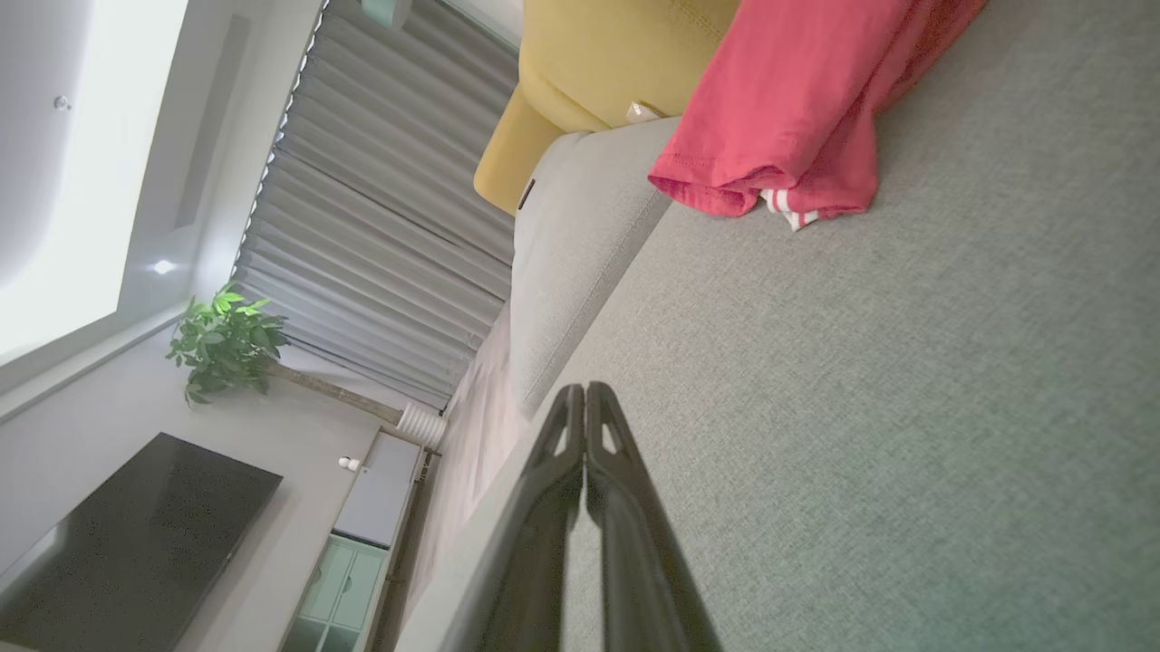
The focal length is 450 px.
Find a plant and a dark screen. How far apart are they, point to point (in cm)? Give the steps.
Plant: pixel (222, 340), depth: about 295.3 cm
Dark screen: pixel (118, 543), depth: about 192.5 cm
Offset across the image: about 102.8 cm
Depth offset = 295.3 - 192.5 = 102.8 cm
Total distance = sqrt(offset across the image^2 + depth offset^2) = sqrt(102.8^2 + 102.8^2) = 145.4 cm
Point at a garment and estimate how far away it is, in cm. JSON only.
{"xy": [797, 100], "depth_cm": 19.8}
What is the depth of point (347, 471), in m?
3.145
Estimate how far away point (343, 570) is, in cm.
218.1
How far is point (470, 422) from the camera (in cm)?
290.3
